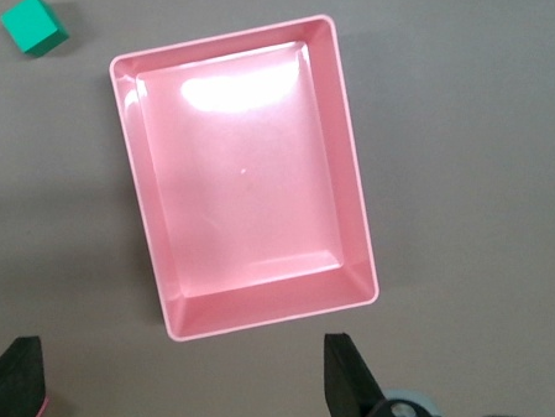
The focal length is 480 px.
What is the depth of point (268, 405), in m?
0.656
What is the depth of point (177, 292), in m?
0.619
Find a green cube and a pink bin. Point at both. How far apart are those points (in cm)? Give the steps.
Green cube: at (36, 25), depth ≈ 54.8 cm
Pink bin: at (244, 180), depth ≈ 61.8 cm
Offset in the image plane ≈ 30.2 cm
Depth offset = 61.8 - 54.8 = 7.0 cm
Total distance = √(offset in the image plane² + depth offset²) = √(30.2² + 7.0²) = 31.0 cm
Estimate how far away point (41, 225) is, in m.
0.625
